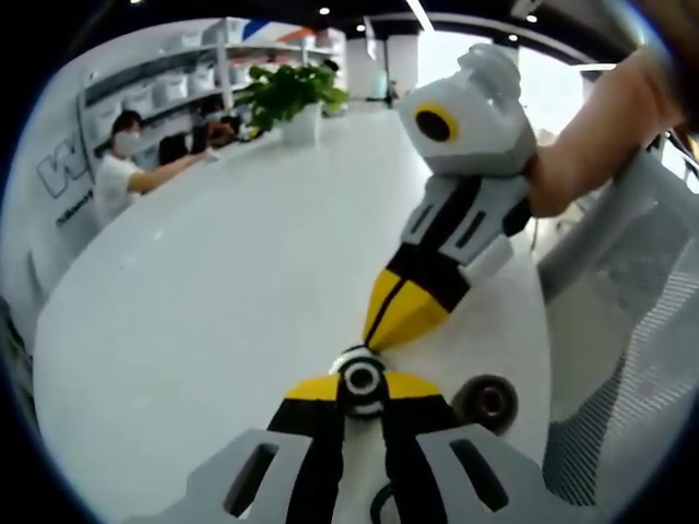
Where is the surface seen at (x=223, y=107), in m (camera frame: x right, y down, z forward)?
(-0.988, -1.198, 1.206)

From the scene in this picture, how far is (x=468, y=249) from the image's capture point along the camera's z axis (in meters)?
0.109

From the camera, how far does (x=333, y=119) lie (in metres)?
1.107

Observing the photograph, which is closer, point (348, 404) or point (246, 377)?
point (348, 404)

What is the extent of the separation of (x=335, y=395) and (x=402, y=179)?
358mm

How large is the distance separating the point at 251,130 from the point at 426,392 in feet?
3.765

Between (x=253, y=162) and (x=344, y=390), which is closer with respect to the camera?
(x=344, y=390)

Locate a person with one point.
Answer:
(115, 176)

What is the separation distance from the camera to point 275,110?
1.811ft

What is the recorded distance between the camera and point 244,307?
191 millimetres

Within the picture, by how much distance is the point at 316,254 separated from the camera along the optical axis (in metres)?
0.236

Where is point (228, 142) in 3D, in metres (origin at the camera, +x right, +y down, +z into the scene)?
(-0.930, -0.922, 1.329)

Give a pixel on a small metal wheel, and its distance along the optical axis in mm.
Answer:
(360, 377), 123 mm

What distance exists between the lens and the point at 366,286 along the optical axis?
19.9 centimetres

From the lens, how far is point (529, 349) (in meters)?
0.137

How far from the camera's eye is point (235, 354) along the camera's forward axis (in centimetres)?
15.6

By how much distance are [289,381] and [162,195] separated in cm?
76.7

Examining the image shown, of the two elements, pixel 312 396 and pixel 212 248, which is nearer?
pixel 312 396

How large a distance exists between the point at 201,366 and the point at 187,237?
0.805ft
